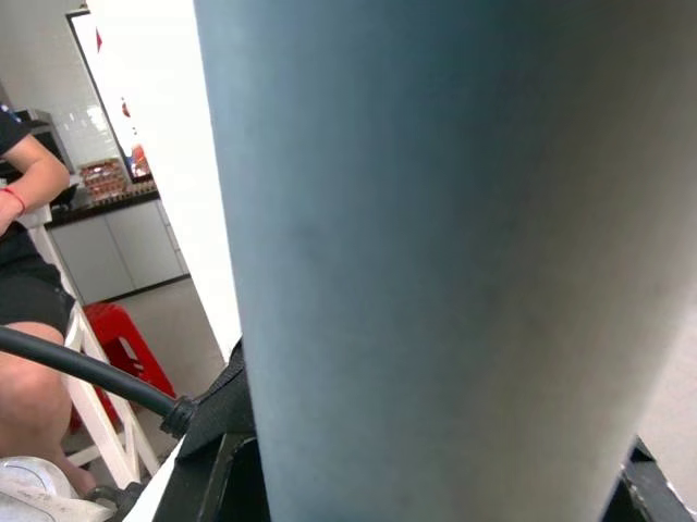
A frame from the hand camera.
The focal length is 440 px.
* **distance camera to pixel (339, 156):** 0.042 m.
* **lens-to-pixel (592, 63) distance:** 0.037 m.
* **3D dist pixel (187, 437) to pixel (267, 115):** 0.049 m.
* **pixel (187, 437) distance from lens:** 0.066 m.
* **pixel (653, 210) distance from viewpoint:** 0.043 m.
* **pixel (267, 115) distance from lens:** 0.045 m.
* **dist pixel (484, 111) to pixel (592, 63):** 0.010 m.
